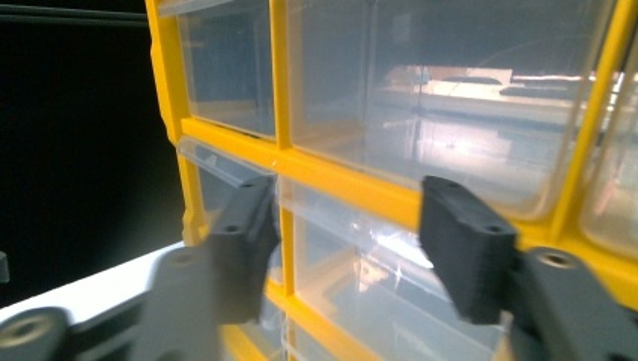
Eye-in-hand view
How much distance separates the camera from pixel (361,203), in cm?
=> 13.5 cm
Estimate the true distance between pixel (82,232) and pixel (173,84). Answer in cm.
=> 101.4 cm
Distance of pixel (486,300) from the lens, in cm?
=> 7.2 cm
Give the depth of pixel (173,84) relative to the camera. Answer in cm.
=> 23.7 cm
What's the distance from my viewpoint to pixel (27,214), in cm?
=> 89.7 cm
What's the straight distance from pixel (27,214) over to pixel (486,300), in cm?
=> 117.9 cm
